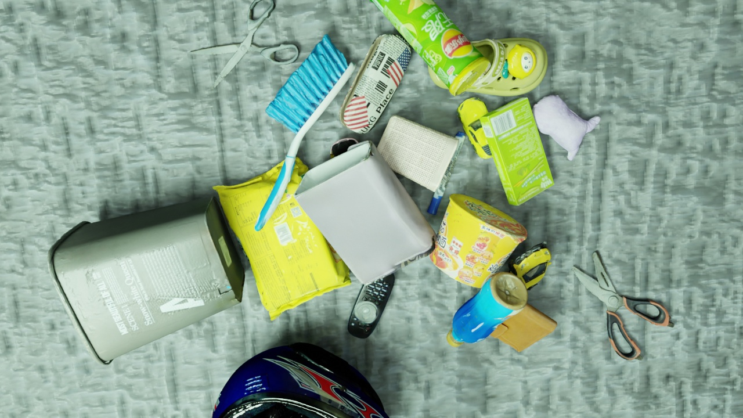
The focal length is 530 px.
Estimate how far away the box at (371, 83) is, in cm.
83.7
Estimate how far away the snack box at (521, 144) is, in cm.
86.7
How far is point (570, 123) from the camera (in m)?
0.854
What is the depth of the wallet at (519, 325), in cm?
91.1
